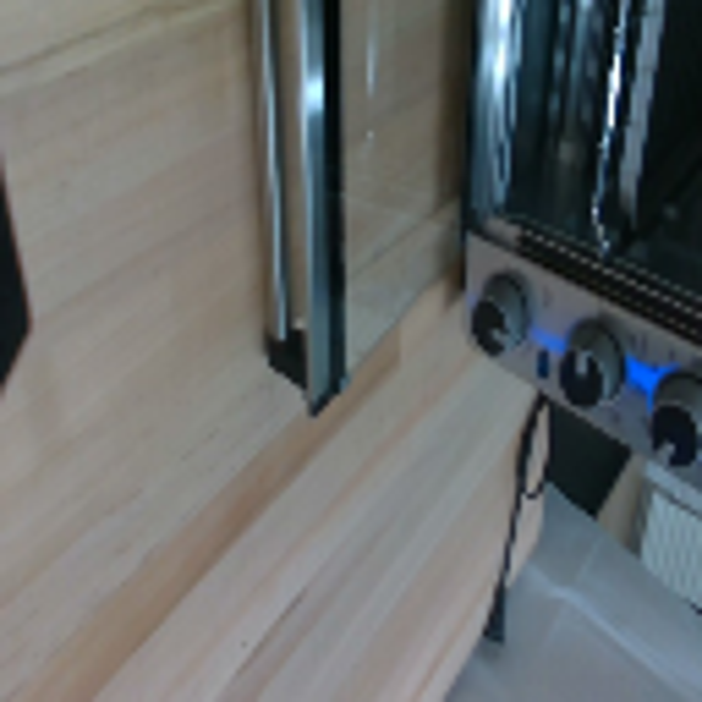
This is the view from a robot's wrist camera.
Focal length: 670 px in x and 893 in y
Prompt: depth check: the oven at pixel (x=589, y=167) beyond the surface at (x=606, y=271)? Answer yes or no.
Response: yes

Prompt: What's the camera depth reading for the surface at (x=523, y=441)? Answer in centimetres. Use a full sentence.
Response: The surface at (x=523, y=441) has a depth from the camera of 75.6 cm.

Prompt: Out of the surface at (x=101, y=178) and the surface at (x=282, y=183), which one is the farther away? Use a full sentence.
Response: Of the surface at (x=101, y=178) and the surface at (x=282, y=183), the one with the larger depth is the surface at (x=282, y=183).

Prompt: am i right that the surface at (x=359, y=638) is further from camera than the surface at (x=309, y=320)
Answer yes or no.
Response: yes

